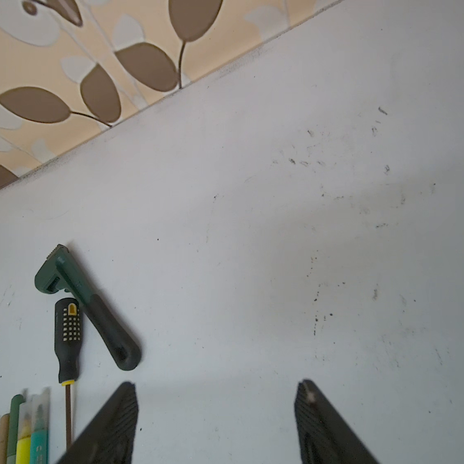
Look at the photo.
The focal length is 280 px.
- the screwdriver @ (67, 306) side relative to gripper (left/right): left
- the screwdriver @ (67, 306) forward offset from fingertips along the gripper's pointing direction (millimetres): 205
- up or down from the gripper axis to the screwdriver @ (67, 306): down
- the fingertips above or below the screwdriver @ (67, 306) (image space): below
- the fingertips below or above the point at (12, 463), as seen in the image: above
